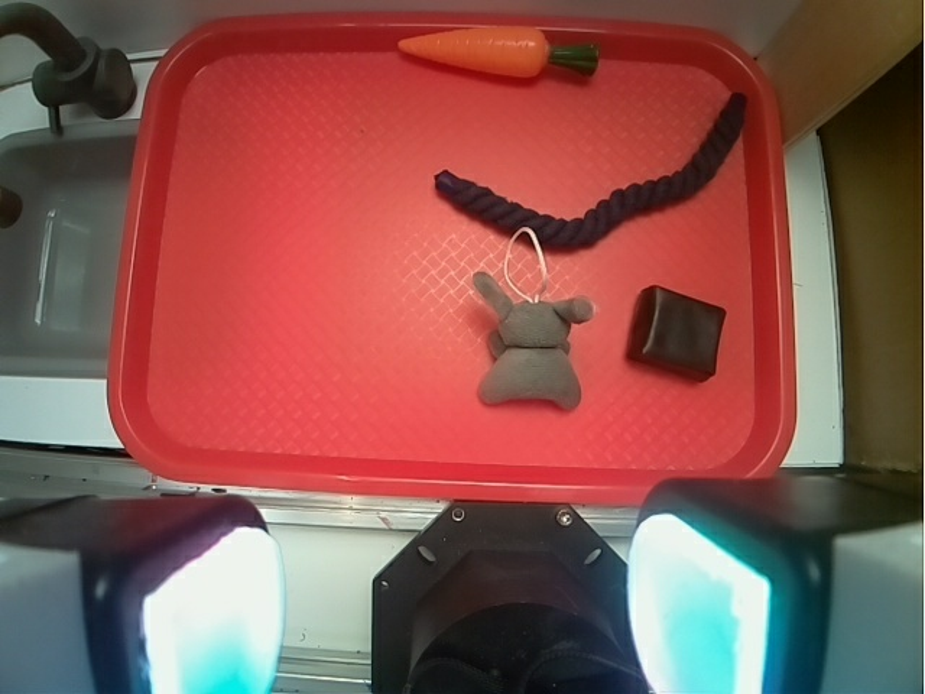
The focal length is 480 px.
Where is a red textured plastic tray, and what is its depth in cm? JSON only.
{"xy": [289, 360], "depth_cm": 27.7}
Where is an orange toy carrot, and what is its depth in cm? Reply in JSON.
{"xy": [477, 54], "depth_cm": 27.8}
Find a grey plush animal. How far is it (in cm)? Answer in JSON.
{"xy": [529, 352], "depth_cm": 24.7}
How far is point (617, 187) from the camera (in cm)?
28.2
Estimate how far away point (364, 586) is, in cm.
26.8
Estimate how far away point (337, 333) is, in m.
0.278
